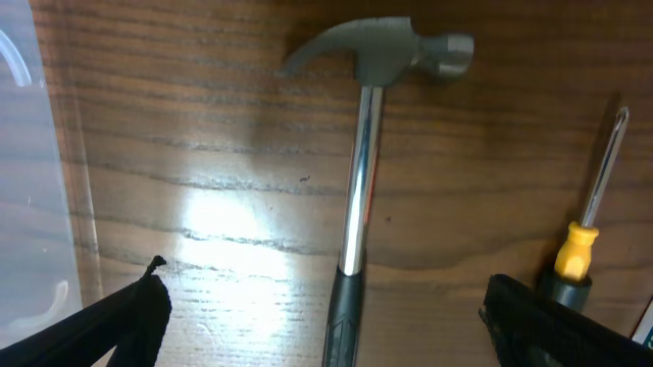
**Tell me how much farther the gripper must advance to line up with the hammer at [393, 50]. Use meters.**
0.047m

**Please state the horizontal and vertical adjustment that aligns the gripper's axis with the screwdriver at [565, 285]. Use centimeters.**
right by 10.6cm, then down by 3.0cm

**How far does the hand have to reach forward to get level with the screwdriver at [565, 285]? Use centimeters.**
4.1cm

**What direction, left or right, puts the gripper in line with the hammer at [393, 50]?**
right

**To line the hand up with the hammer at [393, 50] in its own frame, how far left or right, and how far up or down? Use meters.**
right by 0.023m, then up by 0.065m

